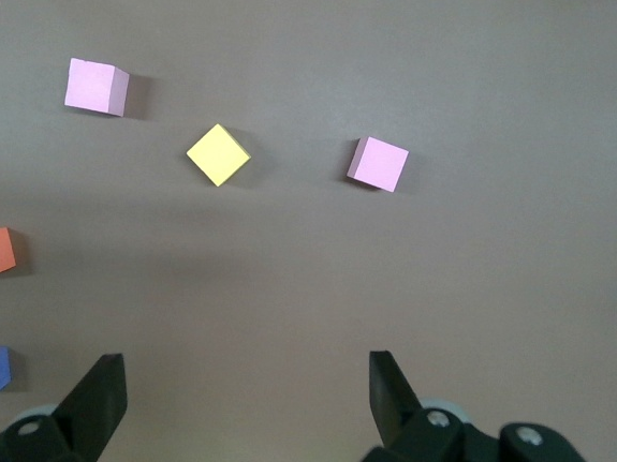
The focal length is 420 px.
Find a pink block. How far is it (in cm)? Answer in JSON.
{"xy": [98, 86], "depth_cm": 55.5}
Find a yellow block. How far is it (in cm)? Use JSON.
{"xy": [217, 153], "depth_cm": 56.6}
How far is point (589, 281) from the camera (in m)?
0.648
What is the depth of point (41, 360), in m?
0.666
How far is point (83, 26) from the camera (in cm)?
60.1
